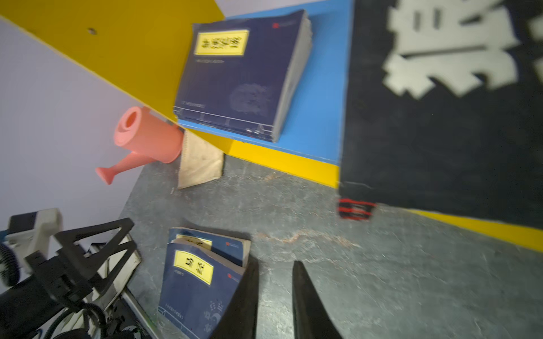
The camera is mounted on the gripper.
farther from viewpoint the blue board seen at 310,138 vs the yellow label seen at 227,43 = yellow label
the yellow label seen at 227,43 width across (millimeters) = 33
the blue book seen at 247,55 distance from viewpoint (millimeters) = 237
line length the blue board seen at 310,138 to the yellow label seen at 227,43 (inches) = 6.8
